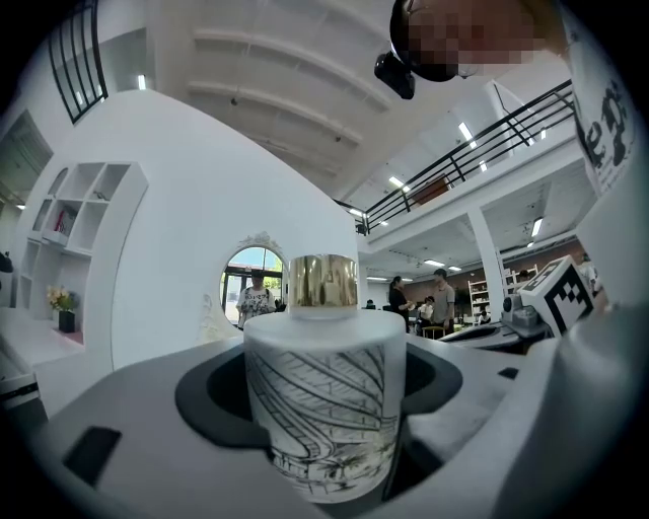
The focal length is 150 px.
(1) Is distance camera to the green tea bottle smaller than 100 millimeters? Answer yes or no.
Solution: I can't tell, because I don't see any green tea bottle.
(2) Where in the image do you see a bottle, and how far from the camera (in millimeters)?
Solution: <326, 390>, 59 millimeters
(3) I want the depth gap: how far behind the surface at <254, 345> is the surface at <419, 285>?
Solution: My estimate is 5815 millimeters.
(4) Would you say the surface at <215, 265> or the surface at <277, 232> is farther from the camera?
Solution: The surface at <277, 232>, it's more distant.
